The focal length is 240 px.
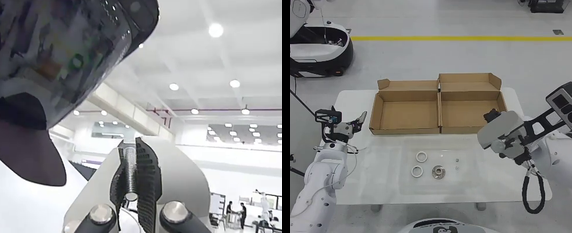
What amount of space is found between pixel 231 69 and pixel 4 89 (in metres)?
6.166

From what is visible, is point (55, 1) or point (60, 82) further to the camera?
point (60, 82)

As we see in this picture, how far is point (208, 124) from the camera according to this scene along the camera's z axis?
791.4 centimetres

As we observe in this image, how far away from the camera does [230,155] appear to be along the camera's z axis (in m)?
7.205

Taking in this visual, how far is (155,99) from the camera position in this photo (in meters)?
7.789

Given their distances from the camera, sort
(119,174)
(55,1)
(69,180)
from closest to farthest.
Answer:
(119,174)
(55,1)
(69,180)

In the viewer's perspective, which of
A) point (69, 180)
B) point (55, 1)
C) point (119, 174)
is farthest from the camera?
point (69, 180)

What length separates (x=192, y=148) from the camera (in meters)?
7.765

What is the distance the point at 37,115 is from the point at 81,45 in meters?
0.093

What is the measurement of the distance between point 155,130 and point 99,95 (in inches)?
84.36

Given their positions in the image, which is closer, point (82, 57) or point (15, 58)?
point (15, 58)

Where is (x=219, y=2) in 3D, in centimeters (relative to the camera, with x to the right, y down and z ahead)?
(132.2, -195.5, 439.8)

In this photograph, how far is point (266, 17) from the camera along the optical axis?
173.19 inches

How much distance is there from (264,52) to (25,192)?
5.772 metres

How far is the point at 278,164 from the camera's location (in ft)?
21.537

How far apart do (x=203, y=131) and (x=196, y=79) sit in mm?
2018

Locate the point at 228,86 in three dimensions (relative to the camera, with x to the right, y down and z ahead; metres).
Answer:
(2.248, -0.791, 6.532)

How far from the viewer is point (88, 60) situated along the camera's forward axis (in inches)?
11.16

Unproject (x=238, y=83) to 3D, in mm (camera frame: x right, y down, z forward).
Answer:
(2427, -843, 6282)

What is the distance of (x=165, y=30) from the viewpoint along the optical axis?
207.65 inches

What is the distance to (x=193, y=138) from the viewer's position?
796.7 centimetres

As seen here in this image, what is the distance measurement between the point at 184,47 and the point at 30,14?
563.8 cm
